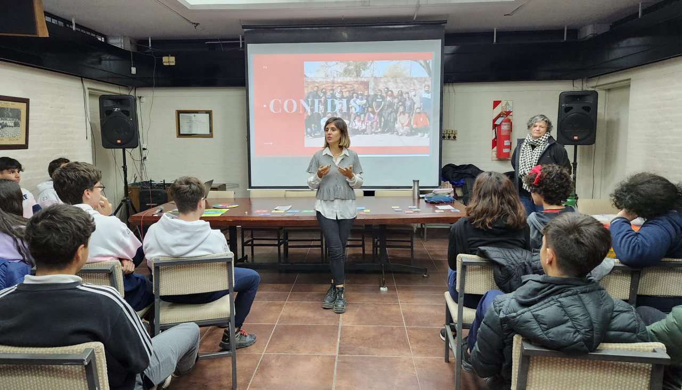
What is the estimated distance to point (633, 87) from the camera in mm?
4906

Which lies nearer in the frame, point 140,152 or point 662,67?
point 662,67

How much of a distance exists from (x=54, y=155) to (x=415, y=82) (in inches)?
177

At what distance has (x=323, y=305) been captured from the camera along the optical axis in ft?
10.9

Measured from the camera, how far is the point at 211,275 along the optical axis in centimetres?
212

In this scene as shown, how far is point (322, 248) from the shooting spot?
13.8 ft

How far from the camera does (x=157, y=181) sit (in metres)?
6.61

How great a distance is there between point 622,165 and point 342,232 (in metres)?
4.21

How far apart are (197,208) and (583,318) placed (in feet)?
6.23

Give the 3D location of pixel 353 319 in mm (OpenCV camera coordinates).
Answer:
(96, 938, 3115)

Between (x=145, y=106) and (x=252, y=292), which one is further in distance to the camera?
(x=145, y=106)

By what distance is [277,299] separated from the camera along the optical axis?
3551mm

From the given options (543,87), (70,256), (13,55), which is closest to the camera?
(70,256)

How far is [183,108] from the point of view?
649cm

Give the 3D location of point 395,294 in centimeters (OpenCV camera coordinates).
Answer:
(48, 87, 363)

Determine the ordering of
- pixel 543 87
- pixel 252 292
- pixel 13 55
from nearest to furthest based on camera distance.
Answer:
pixel 252 292
pixel 13 55
pixel 543 87

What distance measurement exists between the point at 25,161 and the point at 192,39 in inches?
121

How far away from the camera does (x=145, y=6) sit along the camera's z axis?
480cm

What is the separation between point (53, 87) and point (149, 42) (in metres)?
1.87

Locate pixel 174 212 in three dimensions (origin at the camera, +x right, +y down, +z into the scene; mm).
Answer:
(-1387, 145, 3463)

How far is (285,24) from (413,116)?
6.96 ft

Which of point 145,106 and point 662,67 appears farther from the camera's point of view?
point 145,106

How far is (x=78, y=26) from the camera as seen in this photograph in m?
5.49
